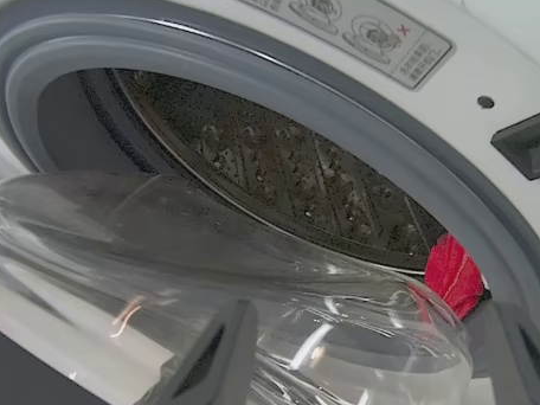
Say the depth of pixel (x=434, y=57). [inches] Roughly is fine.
6 in
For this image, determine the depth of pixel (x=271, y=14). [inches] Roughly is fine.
7 in
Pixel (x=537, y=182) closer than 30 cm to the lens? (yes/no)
yes
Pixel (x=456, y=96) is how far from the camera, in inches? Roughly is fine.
7 in
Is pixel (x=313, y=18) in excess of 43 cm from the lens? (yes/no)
no
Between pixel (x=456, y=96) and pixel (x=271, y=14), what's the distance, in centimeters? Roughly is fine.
6 cm
